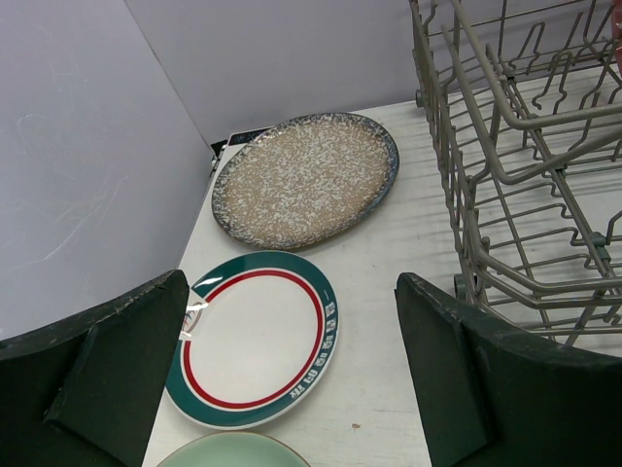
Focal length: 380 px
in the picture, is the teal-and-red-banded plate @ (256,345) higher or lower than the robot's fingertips Lower.
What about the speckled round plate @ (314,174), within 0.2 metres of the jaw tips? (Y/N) N.
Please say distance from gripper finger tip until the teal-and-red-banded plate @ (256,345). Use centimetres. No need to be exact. 27
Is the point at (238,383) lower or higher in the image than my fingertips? Lower.
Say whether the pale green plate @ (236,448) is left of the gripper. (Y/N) Y.
